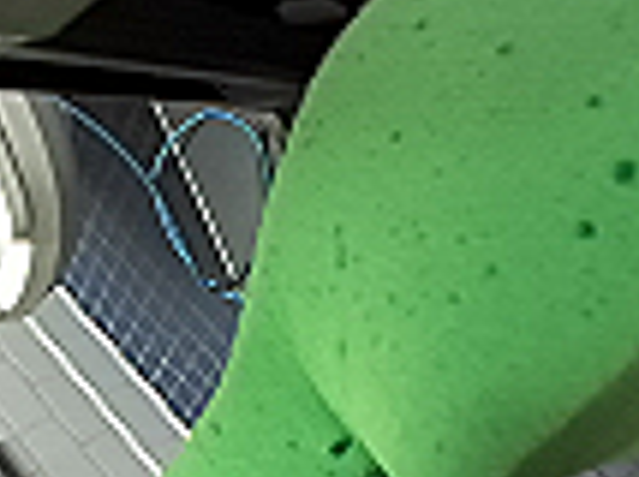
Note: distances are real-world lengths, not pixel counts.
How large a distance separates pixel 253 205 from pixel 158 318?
0.624 metres

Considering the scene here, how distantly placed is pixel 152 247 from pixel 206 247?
0.140 m

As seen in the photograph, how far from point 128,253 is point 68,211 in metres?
0.477

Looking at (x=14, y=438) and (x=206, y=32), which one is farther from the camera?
(x=14, y=438)

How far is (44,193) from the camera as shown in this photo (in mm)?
541

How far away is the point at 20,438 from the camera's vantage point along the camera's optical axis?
2.884 ft

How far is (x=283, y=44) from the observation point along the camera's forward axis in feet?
0.637

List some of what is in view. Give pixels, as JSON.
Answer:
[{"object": "blue cable", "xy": [158, 169]}, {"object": "bright green sponge", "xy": [546, 235]}]

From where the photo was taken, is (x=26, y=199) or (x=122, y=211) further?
(x=122, y=211)

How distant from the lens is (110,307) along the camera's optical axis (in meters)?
1.086

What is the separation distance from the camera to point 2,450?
33.58 inches

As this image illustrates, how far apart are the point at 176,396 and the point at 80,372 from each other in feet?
0.626

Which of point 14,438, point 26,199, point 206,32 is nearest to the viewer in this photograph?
point 206,32

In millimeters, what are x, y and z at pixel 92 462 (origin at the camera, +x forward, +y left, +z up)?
(895, 393, -389)

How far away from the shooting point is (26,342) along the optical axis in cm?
102.0

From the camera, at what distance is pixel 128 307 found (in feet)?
3.467

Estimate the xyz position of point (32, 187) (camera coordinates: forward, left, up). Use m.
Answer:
(0.535, 0.289, 0.051)

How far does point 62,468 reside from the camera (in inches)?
34.23
